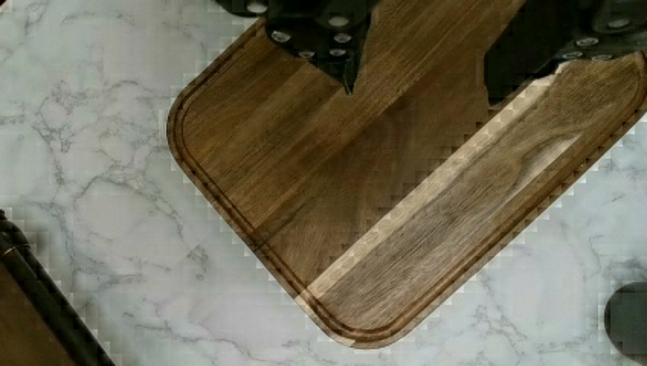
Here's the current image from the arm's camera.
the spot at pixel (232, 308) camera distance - 44.9 cm.
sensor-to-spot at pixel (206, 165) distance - 45.9 cm.
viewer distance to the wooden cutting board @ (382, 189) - 43.8 cm.
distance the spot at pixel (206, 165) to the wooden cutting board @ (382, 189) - 17.2 cm.
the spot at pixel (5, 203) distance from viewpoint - 48.1 cm.
